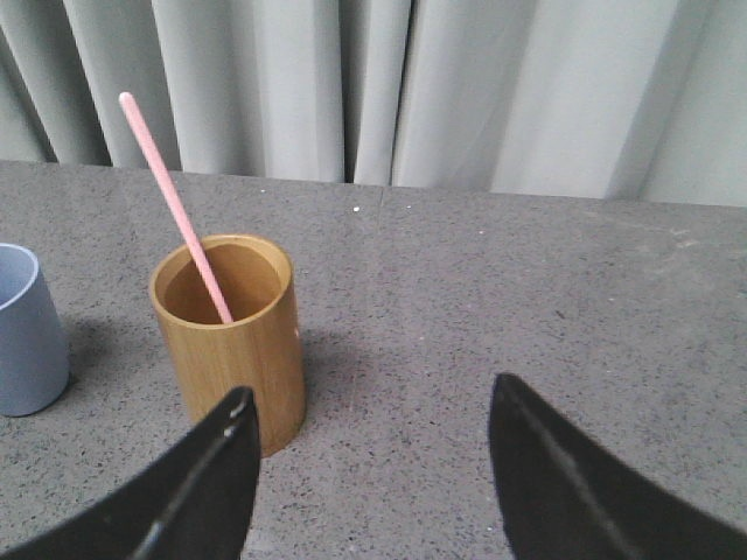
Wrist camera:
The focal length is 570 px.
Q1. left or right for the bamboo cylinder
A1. left

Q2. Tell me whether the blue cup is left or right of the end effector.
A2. left

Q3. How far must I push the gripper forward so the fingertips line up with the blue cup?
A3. 23 centimeters

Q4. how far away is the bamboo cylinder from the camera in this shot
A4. 31 centimeters

